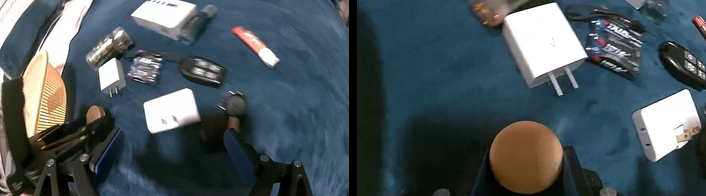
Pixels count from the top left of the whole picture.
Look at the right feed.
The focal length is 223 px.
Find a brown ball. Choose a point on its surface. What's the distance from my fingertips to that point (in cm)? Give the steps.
Where the fingertips would meet: pixel (527, 154), depth ≈ 13.1 cm
Brown ball: pixel (526, 157), depth ≈ 10.8 cm
Forward = object depth − fingertip depth = 10.8 − 13.1 = -2.3 cm
Right of the fingertips ≈ -0.1 cm
Down from the fingertips ≈ -0.4 cm
Distance = √(forward² + right² + down²) = √((-2.3)² + (-0.1)² + (-0.4)²) = 2.3 cm
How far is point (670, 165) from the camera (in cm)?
14.9
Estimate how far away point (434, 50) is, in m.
0.143
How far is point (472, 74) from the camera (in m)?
0.144
